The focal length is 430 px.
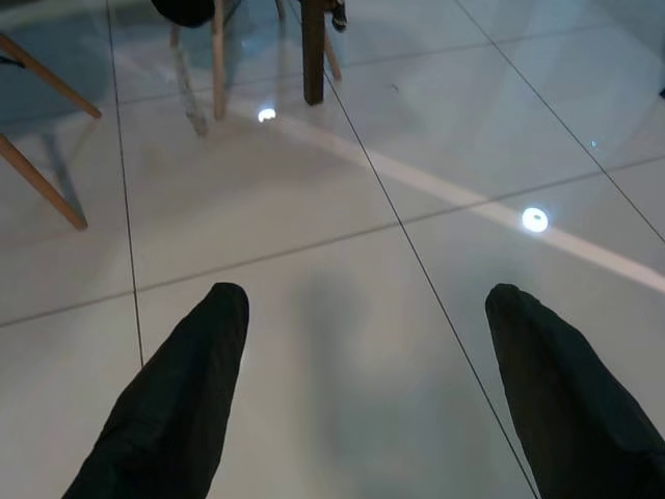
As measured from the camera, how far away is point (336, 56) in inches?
47.35

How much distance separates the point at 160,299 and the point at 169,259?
8.6cm

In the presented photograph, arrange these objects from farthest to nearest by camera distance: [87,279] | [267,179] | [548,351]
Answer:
[267,179] → [87,279] → [548,351]

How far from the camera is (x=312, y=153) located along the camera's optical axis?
1.002 metres

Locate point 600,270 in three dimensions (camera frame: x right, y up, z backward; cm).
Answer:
(53.9, -4.5, -86.4)

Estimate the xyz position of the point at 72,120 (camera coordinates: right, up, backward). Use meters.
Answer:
(-0.638, 0.311, -1.019)

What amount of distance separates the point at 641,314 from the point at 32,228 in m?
1.229

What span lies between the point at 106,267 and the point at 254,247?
0.288 metres

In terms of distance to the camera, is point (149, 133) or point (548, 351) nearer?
point (548, 351)

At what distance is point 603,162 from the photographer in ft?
3.314

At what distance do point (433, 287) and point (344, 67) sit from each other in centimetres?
69.6

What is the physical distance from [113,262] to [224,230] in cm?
22.3

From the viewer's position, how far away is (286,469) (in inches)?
26.01

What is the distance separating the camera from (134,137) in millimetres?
999

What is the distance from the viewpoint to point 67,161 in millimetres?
950

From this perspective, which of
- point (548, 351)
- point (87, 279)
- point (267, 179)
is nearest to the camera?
point (548, 351)

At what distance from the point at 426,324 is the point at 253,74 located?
31.76 inches

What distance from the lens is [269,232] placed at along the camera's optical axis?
0.882m

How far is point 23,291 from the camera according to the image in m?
0.802

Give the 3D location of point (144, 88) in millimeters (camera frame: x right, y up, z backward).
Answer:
(-494, 413, -1091)

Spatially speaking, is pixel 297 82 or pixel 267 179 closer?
pixel 267 179

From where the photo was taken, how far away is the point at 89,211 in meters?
0.886

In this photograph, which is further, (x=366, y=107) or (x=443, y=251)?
(x=366, y=107)
